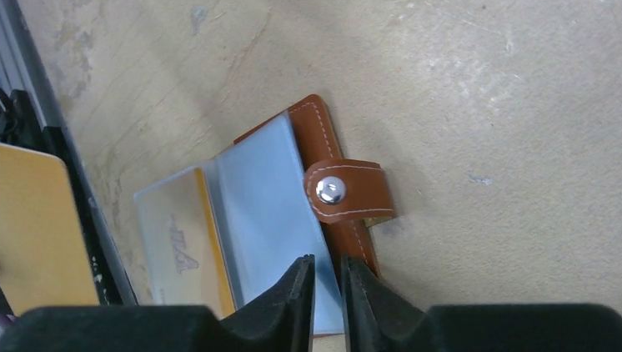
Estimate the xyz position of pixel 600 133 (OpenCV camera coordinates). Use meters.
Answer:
(0.087, -0.013, 0.102)

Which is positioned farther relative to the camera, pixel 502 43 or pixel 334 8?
pixel 334 8

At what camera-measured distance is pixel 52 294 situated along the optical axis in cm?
13.3

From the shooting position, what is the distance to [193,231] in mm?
195

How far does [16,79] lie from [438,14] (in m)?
0.464

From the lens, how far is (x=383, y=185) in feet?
0.437

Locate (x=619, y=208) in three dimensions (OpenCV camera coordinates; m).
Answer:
(0.090, 0.009, 0.099)

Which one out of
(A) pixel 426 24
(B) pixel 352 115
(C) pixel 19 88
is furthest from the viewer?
(C) pixel 19 88

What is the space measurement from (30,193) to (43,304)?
0.056m

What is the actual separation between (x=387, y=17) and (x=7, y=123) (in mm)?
404

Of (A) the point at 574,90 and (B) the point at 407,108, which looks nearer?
(A) the point at 574,90

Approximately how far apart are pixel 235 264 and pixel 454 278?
104 millimetres

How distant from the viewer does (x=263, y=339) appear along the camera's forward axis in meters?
0.043

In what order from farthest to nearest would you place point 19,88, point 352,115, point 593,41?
point 19,88 > point 352,115 > point 593,41

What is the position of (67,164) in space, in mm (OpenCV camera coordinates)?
(-222, -10, 343)

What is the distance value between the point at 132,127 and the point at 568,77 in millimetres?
266

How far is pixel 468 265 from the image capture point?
4.92 inches

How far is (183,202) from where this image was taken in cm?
20.0

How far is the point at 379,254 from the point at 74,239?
0.351 feet

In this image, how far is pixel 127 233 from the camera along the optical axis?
0.276 m

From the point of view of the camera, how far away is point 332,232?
0.146m

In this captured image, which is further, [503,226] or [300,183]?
[300,183]

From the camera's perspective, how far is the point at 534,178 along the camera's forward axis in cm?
11.3
